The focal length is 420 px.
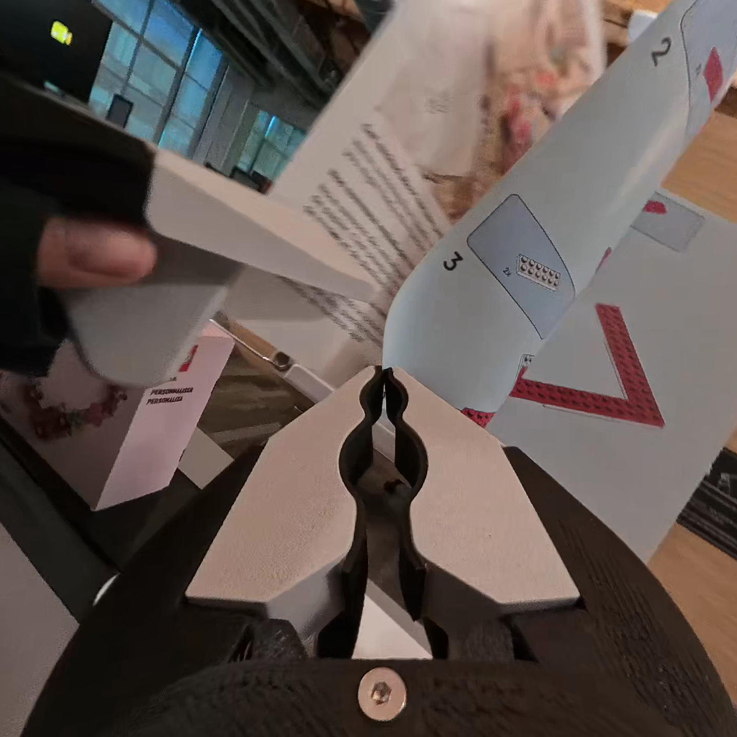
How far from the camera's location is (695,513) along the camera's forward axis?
0.170 m

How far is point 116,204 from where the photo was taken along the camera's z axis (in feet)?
0.284

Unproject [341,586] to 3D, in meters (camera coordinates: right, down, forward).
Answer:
(-0.005, 0.038, 0.068)

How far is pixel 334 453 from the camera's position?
0.305 ft

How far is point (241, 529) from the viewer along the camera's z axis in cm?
7.5

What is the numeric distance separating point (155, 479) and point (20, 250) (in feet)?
0.904

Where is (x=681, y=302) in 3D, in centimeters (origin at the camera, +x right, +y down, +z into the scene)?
(14.7, -3.0, 19.2)

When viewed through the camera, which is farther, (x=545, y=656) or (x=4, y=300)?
(x=4, y=300)

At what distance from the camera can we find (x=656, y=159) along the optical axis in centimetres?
15.8

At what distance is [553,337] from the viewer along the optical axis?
201 mm

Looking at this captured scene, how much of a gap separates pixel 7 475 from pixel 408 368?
0.947 feet

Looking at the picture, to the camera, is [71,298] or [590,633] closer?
[590,633]

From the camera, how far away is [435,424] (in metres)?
0.102

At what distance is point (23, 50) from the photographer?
4692 mm

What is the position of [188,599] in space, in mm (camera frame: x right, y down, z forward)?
(-28, 37, 63)

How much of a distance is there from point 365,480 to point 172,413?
2129 millimetres

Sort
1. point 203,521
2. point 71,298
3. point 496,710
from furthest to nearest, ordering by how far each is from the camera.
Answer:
point 71,298
point 203,521
point 496,710

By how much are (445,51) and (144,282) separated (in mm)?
122

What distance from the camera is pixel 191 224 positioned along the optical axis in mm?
94

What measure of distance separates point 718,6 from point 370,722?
0.759 feet

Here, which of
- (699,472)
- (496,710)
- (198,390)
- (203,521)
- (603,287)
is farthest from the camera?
(198,390)

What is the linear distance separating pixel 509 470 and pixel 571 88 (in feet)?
0.640

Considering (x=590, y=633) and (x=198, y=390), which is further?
(x=198, y=390)
